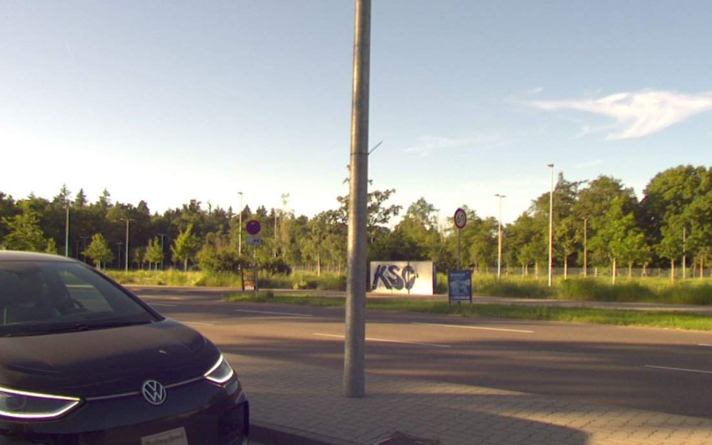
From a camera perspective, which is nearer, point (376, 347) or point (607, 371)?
point (607, 371)

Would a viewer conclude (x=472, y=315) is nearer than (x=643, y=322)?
No

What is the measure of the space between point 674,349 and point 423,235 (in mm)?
39772

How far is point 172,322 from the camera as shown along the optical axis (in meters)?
4.27

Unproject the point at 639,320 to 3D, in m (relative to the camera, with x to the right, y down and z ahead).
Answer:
(6.80, 2.31, 16.16)

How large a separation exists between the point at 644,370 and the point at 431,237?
135ft

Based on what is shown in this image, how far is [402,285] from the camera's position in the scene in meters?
28.7

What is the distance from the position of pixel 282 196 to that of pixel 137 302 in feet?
179

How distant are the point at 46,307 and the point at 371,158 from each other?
3.25m

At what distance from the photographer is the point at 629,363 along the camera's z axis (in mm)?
9282

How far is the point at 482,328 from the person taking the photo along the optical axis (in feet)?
47.1

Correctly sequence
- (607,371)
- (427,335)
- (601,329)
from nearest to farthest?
1. (607,371)
2. (427,335)
3. (601,329)

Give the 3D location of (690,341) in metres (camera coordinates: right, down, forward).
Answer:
(6.12, 2.14, 12.41)

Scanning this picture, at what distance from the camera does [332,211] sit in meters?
32.1

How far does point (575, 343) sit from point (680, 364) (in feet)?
7.91

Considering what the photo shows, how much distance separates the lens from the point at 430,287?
91.7 ft

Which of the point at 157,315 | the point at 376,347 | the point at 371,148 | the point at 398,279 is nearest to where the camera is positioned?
the point at 157,315

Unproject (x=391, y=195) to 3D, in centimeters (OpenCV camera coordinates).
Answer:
(171, -131, 3215)

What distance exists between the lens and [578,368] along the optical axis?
8739 mm

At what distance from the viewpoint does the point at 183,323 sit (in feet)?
14.1

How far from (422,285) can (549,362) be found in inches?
745

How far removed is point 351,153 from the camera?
20.4 feet
